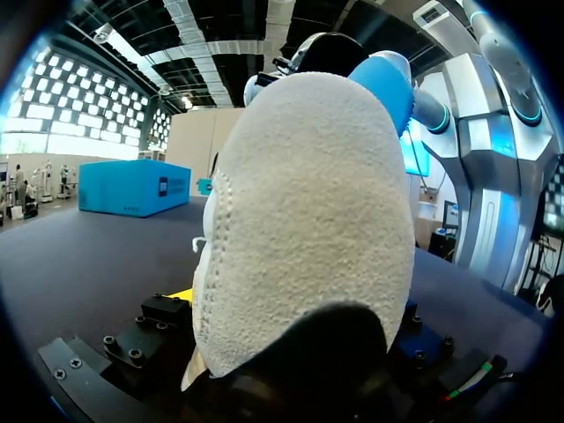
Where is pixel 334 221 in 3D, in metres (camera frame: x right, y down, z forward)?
(0.014, 0.002, 0.048)

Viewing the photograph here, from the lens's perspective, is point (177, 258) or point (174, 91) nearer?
point (177, 258)

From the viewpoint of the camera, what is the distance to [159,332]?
0.162 feet

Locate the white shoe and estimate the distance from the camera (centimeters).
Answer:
(307, 221), 4.8 centimeters

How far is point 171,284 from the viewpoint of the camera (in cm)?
14.5

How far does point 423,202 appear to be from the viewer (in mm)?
2381

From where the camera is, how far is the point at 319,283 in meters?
0.05

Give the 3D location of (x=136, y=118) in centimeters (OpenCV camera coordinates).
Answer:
(-455.4, -306.8, 393.2)

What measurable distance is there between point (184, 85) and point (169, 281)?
20.446 feet

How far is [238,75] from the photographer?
13.275 feet

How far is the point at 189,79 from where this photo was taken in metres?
3.88

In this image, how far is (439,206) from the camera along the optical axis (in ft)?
7.41

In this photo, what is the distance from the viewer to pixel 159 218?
1.235 feet

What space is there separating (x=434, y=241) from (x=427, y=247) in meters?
0.30

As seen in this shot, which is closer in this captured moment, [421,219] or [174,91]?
[421,219]

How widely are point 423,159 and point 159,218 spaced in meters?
2.16

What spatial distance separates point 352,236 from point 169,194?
587mm

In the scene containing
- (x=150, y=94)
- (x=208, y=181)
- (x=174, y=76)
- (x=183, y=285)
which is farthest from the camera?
(x=150, y=94)
